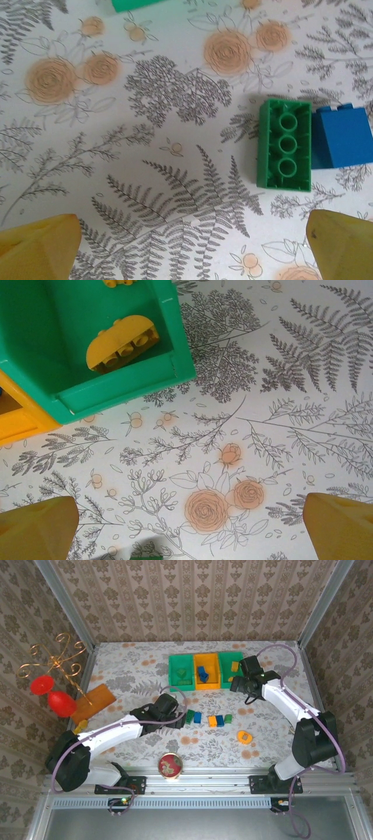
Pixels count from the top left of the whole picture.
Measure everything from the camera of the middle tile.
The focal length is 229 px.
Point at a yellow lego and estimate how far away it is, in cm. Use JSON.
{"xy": [122, 343], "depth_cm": 18.4}
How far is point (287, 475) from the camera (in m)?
0.203
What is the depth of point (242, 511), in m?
0.205
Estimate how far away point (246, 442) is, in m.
0.207
